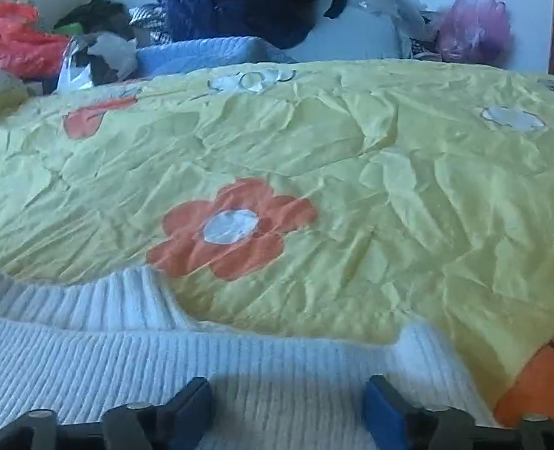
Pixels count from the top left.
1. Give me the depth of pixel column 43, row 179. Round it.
37cm.
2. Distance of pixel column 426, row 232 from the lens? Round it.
23cm.
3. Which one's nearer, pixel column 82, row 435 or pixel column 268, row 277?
Pixel column 82, row 435.
